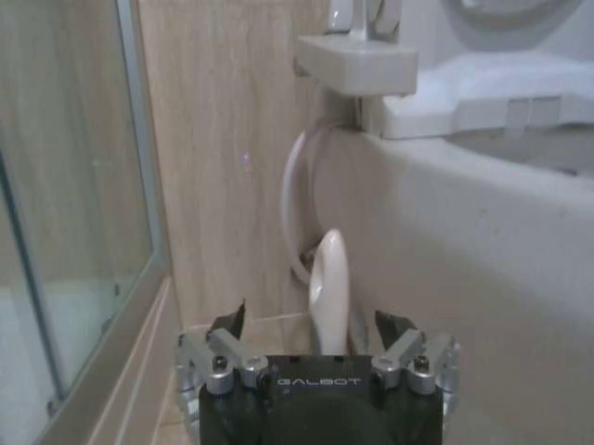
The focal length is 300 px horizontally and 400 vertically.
- Locate the toilet bowl with one point. Format: JSON
- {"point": [482, 241]}
